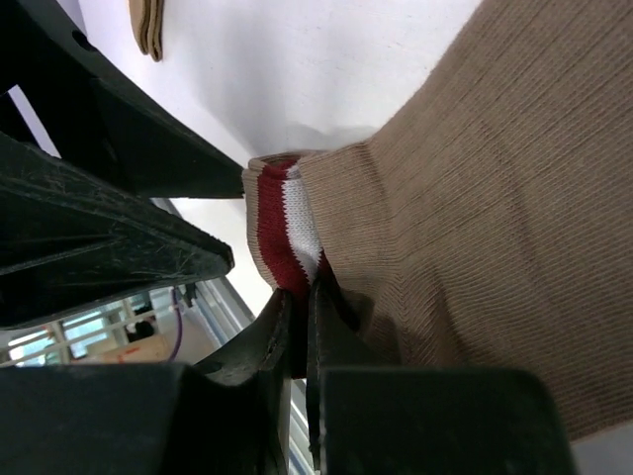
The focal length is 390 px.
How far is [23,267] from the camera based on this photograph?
12.2 cm

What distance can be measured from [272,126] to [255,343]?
100 millimetres

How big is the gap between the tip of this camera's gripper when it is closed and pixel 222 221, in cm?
11.7

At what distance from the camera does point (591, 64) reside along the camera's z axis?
0.064 meters

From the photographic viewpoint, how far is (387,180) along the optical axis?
0.112 meters

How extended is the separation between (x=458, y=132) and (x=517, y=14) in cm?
2.5

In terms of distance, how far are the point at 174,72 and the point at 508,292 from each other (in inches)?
9.20

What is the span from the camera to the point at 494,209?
0.085 metres

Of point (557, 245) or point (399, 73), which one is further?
point (399, 73)

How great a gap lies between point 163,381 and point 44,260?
117 mm

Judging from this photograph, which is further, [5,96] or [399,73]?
[5,96]

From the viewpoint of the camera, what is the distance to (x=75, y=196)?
0.114 m

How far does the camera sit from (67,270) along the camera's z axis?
0.427ft

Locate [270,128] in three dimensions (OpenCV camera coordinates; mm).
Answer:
(-20, -46, 160)

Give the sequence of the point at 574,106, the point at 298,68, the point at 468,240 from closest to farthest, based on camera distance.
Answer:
the point at 574,106 < the point at 468,240 < the point at 298,68

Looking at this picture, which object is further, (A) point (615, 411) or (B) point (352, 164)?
(B) point (352, 164)

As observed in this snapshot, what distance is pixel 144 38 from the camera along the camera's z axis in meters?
0.252

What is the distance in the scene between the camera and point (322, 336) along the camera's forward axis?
9.1cm

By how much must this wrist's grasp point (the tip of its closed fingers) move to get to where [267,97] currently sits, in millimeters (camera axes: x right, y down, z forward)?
(-15, -76, 6)

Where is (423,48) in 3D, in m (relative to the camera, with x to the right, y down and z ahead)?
(0.024, -0.044, 0.090)

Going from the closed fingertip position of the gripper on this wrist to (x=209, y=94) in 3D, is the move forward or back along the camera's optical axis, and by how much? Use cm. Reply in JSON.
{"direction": "forward", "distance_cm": 5.5}

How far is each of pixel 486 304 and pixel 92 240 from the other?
0.383ft

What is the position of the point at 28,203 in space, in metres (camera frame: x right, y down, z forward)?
(-0.082, -0.010, 0.109)

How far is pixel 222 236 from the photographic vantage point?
25.6 cm

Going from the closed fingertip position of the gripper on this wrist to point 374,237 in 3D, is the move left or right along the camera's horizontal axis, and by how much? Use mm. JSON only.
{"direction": "right", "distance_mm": 22}

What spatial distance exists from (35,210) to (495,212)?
0.123 meters

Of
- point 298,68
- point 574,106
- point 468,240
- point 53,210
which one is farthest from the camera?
point 298,68
